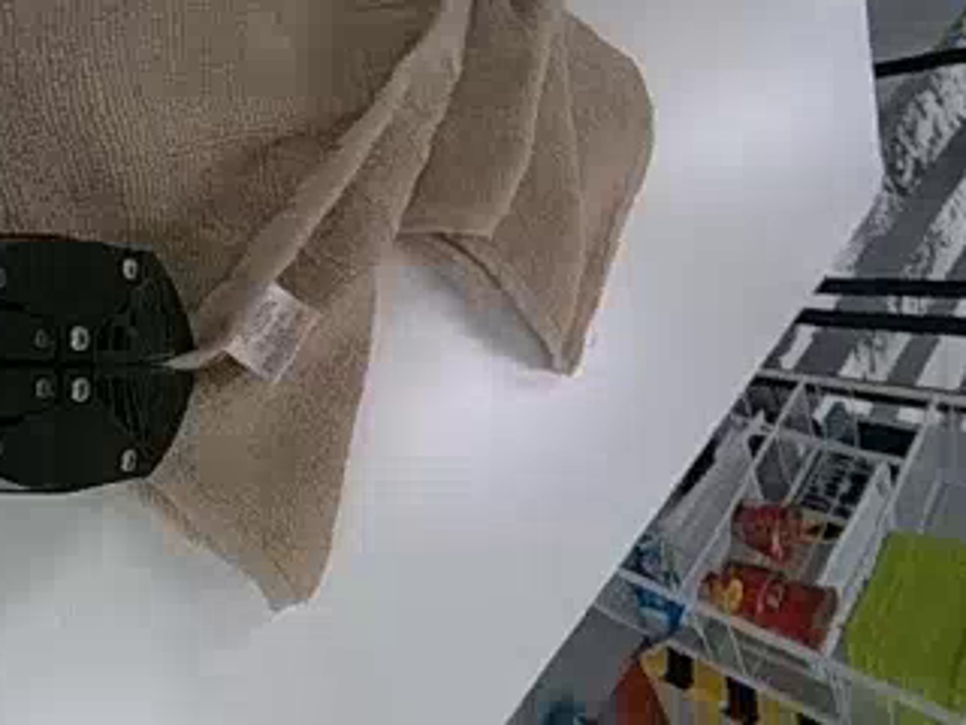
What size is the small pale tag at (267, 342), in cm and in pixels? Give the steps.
Physical span: about 2.7 cm
Opposite edges: (251, 367), (296, 299)
Span in pixels = sqrt((296 - 251)^2 + (367 - 299)^2) = 82 px
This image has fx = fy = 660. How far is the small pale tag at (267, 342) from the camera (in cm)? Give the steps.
Distance from the camera = focal length * physical span / span in pixels = 660 * 2.7 / 82 = 21.7 cm
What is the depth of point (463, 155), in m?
0.268
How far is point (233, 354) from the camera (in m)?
0.204
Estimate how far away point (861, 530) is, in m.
1.661
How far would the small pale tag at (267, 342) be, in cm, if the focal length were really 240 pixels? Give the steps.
Distance from the camera = focal length * physical span / span in pixels = 240 * 2.7 / 82 = 7.9 cm
